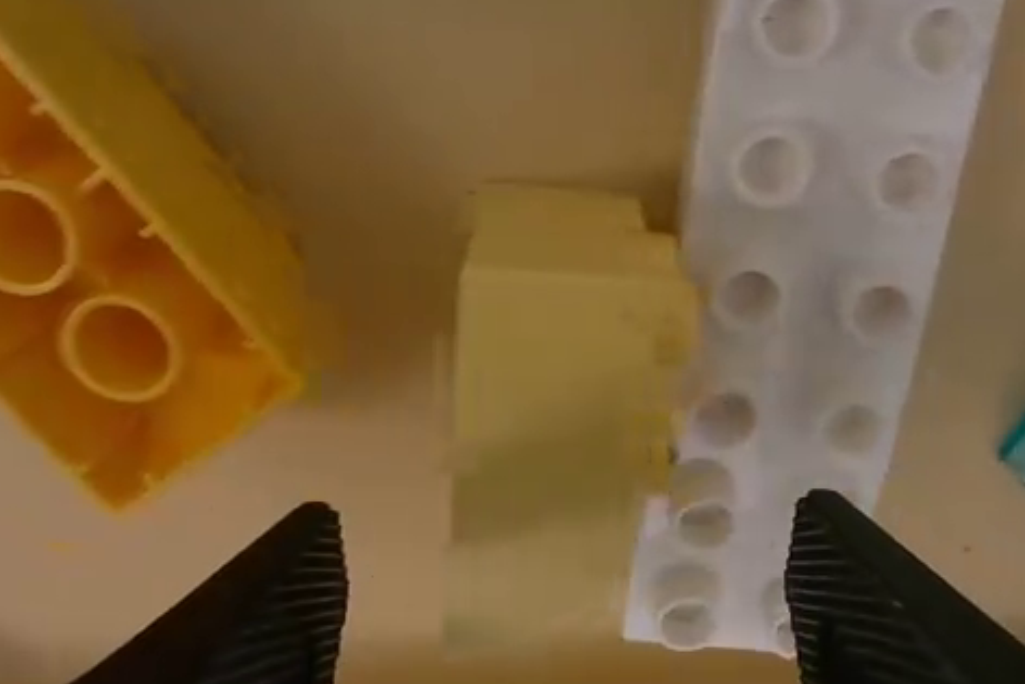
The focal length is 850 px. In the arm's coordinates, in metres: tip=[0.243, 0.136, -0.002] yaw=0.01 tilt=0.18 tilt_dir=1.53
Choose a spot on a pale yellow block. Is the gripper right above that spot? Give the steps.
Pale yellow block: pixel (559, 404)
Going straight down, the gripper lands at: (570, 546)
Offset right in the image ≈ -0.001 m
Offset up in the image ≈ 0.018 m
Image right, in the arm's axes = (cos(yaw), sin(yaw)) = (cos(0.01), sin(0.01)) = (1.000, 0.010)
Image up, in the arm's axes = (-sin(yaw), cos(yaw)) = (-0.010, 1.000)
Move = offset right × image right + offset up × image up = -0.001 × (1.000, 0.010) + 0.018 × (-0.010, 1.000) = (-0.001, 0.018) m
Goal = tip + move = (0.243, 0.136) + (-0.001, 0.018) = (0.242, 0.154) m
Length of the move = √((-0.001)² + 0.018²) = 0.018 m
Lined up (within 0.02 m)? 0.018 < 0.02, so yes
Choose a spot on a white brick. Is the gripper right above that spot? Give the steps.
White brick: pixel (832, 187)
Going straight down, the gripper lands at: (570, 546)
Offset right in the image ≈ 0.033 m
Offset up in the image ≈ 0.037 m
Image right, in the arm's axes = (cos(yaw), sin(yaw)) = (cos(0.01), sin(0.01)) = (1.000, 0.010)
Image up, in the arm's axes = (-sin(yaw), cos(yaw)) = (-0.010, 1.000)
Move = offset right × image right + offset up × image up = 0.033 × (1.000, 0.010) + 0.037 × (-0.010, 1.000) = (0.033, 0.037) m
Goal = tip + move = (0.243, 0.136) + (0.033, 0.037) = (0.276, 0.173) m
Length of the move = √(0.033² + 0.037²) = 0.050 m
Lined up (within 0.02 m)? 0.050 ≥ 0.02, so no
